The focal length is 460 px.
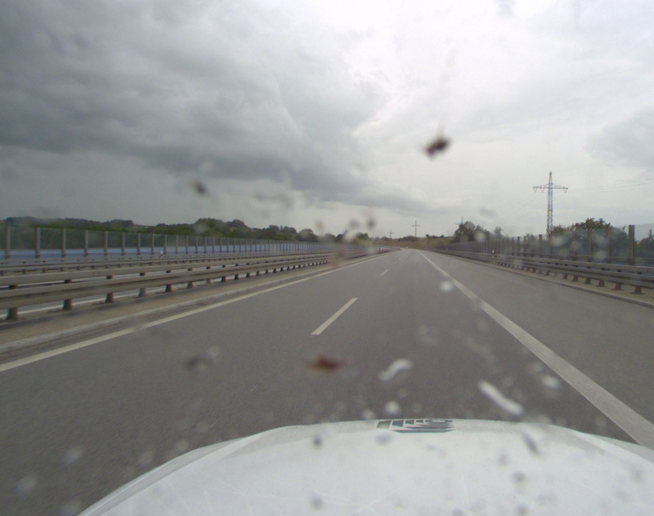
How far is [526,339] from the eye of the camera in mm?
7121

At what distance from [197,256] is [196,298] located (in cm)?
3439

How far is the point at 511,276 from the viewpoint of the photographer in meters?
22.1

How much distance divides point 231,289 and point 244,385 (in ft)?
37.9

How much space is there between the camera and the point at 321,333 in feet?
27.8

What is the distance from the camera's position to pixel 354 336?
7.99m

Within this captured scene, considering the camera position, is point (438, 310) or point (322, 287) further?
point (322, 287)

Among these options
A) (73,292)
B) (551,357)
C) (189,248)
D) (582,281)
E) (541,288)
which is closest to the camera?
(551,357)

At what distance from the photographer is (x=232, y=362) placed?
6640 millimetres

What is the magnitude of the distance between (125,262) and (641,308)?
112 feet

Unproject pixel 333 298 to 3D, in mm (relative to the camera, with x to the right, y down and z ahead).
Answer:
(323, 1211, 14149)

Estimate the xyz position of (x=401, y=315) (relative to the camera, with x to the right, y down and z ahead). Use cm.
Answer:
(171, 127, 1018)

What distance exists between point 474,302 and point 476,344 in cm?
557

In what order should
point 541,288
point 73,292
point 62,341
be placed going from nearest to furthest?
point 62,341, point 73,292, point 541,288

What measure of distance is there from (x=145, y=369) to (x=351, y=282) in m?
14.3

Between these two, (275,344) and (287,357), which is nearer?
(287,357)

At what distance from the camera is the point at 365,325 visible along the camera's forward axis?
9198mm

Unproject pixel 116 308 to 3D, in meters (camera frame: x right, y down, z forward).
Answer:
(-4.68, 1.13, 11.70)

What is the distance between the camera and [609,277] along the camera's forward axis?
13767 millimetres

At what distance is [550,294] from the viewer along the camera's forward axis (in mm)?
13540

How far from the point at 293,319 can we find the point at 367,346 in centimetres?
341

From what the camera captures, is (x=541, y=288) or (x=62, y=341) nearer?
(x=62, y=341)

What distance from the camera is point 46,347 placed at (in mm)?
8395
